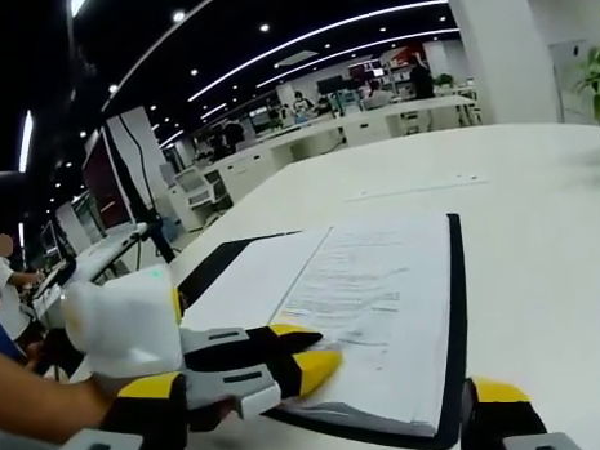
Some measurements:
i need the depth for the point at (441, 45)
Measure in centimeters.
Maybe 477.5 cm.
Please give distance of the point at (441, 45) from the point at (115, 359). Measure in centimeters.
About 725.4 cm.
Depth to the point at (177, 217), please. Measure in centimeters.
Looks like 386.1 cm.
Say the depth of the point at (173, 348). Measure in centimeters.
About 12.6 cm from the camera.
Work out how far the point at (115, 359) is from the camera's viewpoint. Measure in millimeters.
Looks like 110 mm.
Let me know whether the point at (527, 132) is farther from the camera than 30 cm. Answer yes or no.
Yes.
